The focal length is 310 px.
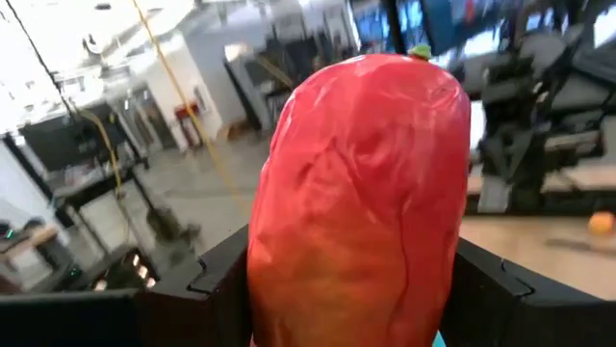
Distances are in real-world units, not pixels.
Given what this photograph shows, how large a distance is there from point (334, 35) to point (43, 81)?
3.919 metres

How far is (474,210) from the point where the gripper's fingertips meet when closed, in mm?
655

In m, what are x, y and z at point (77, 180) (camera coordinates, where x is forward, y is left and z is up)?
(2.529, 1.908, -0.030)

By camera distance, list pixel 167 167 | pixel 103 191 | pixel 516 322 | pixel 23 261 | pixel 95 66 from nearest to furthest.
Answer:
pixel 516 322 < pixel 23 261 < pixel 103 191 < pixel 95 66 < pixel 167 167

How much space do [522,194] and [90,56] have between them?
583.0 cm

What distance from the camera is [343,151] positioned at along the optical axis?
0.070 metres

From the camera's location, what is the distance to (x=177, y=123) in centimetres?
588.9

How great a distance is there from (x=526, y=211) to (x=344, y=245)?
67.1 centimetres

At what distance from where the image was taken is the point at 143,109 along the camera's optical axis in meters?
5.436

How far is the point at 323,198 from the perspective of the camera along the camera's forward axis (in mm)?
70

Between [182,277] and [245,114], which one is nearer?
[182,277]

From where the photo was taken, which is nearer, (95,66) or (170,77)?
(95,66)

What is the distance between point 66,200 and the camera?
2.475 m

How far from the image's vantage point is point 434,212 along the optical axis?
7.1 centimetres

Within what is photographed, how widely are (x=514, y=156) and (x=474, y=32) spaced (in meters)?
0.792

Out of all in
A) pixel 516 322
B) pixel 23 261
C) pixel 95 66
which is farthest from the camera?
pixel 95 66

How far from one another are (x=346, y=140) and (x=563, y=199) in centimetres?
69.0

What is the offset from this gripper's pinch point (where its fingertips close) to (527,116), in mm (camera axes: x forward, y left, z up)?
(312, -287, 102)

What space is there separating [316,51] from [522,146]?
4.790 m

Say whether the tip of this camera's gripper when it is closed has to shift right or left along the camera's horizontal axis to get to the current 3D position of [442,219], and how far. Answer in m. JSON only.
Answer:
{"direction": "right", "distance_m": 0.020}

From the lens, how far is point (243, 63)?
17.368ft

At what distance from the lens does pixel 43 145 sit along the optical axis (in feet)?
7.742

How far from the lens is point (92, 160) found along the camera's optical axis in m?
2.559

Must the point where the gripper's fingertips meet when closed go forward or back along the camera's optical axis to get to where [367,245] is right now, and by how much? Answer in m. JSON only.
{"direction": "back", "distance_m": 0.041}

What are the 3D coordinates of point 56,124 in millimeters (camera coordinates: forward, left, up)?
(2381, 1962, 403)

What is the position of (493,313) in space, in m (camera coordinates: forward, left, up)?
(0.065, -0.038, -0.029)
